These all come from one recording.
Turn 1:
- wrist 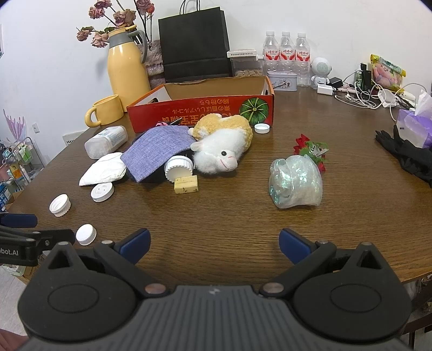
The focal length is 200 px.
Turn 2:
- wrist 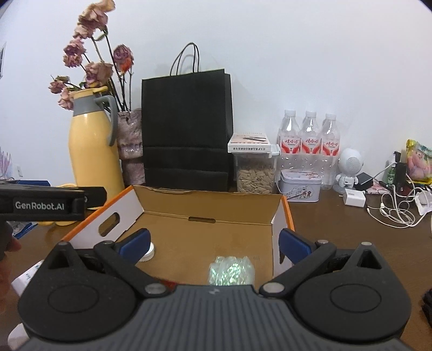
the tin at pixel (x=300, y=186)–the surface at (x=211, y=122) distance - 0.272 meters
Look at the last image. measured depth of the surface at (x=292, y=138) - 0.515 meters
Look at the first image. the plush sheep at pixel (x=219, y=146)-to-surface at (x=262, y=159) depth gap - 0.046 meters
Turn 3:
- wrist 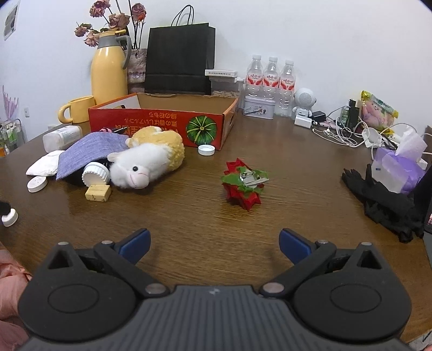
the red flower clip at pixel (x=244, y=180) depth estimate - 0.232 meters
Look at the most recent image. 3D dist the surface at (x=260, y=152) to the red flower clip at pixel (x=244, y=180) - 0.175 meters
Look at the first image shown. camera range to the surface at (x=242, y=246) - 0.194 meters
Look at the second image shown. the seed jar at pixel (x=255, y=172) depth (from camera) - 0.500 meters
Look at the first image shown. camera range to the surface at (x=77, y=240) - 0.214 meters
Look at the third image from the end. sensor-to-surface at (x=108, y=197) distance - 0.274 meters
